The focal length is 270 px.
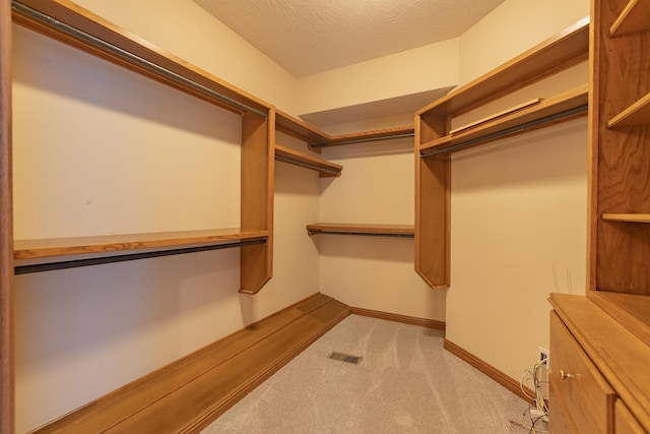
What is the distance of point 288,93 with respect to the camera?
2.69 metres

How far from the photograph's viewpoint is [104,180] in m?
1.33

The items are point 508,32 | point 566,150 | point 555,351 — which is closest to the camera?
point 555,351

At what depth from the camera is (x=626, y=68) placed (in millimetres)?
949

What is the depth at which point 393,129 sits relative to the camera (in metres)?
2.44

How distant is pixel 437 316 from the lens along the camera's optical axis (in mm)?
2539

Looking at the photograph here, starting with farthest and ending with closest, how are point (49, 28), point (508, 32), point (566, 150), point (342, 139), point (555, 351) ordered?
point (342, 139) > point (508, 32) > point (566, 150) > point (49, 28) > point (555, 351)

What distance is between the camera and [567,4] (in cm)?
136

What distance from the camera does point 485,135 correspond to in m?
1.69

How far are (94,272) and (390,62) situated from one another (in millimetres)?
2590

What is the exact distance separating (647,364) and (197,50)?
244cm

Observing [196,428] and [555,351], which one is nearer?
[555,351]

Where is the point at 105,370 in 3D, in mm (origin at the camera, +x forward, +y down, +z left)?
(1332, 768, 1101)

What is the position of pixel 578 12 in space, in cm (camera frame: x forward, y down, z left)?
(131, -100, -124)

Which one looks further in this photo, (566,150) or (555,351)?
(566,150)

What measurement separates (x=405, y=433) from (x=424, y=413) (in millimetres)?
194

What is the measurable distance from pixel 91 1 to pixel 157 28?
12.7 inches

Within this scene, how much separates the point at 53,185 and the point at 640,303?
2280 mm

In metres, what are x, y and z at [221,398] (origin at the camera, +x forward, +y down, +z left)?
(1.44, 0.98, 0.56)

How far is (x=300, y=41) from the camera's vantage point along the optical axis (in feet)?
7.13

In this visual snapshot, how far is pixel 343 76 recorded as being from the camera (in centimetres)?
257

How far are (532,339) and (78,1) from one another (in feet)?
9.52

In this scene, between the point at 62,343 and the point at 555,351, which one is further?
the point at 62,343
